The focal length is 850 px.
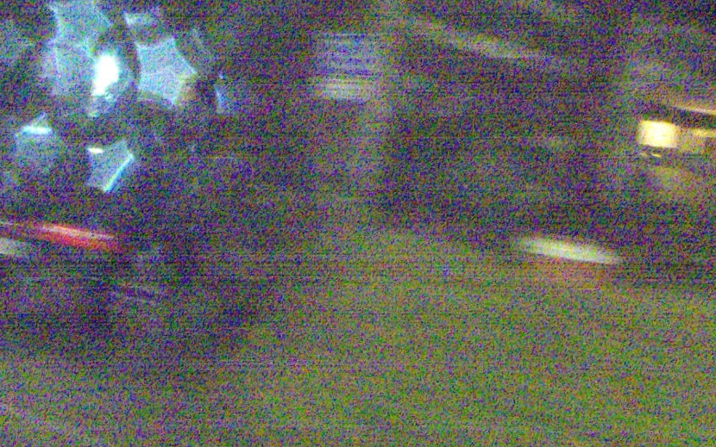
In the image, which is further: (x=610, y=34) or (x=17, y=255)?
(x=610, y=34)

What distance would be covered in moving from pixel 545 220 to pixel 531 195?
646 mm

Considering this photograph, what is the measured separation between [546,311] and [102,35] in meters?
13.8

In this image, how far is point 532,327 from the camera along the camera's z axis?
5.31m

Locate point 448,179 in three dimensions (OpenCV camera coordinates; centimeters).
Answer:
(144, -70, 1411)

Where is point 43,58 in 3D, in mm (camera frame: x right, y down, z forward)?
(-5556, -2799, 14390)

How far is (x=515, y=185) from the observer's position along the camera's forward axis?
46.4 ft

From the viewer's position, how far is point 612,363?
4811mm

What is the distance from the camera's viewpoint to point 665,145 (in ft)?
75.6

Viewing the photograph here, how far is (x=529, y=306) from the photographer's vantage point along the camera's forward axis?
5.81 meters

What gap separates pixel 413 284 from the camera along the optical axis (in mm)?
5312

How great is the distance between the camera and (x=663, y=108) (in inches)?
871

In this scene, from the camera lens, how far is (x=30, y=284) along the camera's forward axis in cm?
591

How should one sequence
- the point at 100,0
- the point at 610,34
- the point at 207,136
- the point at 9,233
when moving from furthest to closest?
the point at 207,136
the point at 610,34
the point at 100,0
the point at 9,233

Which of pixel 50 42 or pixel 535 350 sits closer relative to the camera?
pixel 535 350

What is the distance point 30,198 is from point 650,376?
4.18 meters

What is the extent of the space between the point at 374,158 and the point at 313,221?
12.8 feet

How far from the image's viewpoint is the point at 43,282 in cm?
587

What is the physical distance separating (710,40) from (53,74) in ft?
46.8

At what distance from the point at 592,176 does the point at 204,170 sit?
27.7ft

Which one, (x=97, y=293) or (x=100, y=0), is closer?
(x=97, y=293)

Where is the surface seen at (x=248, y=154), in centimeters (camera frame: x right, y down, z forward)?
(-256, -154, 1952)

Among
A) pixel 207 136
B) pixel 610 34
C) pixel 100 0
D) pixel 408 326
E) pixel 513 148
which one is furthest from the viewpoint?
pixel 207 136
